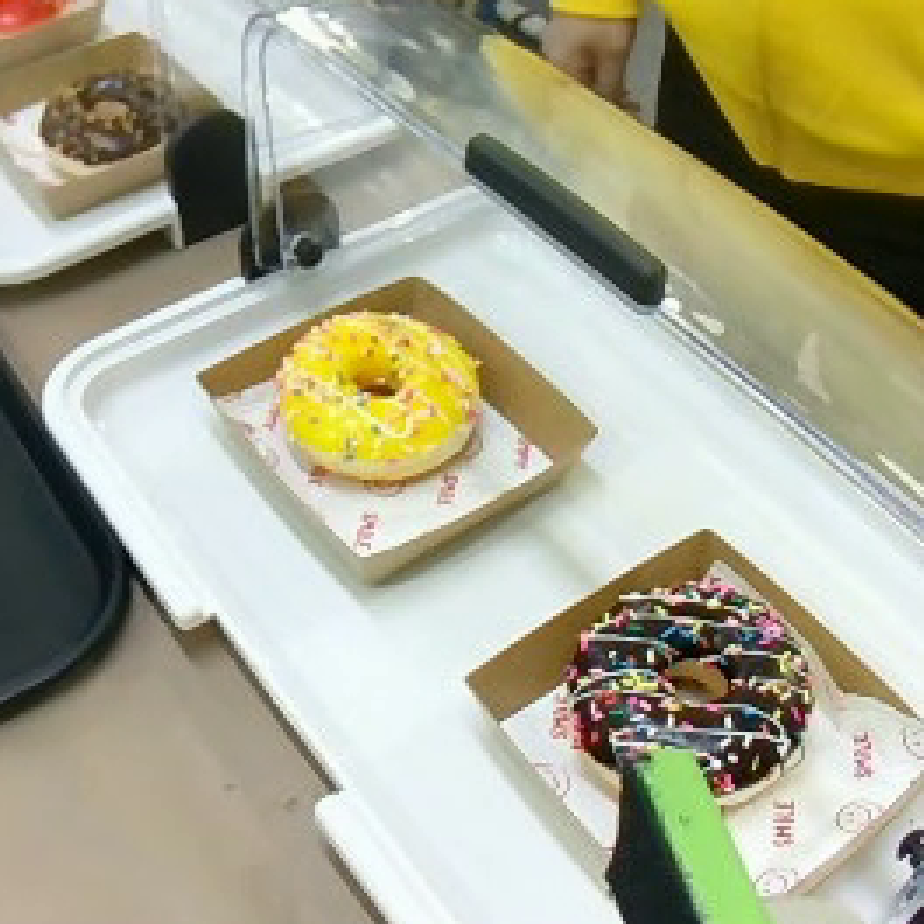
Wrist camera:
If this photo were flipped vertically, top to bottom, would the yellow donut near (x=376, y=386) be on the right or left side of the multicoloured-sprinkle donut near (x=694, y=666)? left
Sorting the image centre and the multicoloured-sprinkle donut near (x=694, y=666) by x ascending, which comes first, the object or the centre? the centre
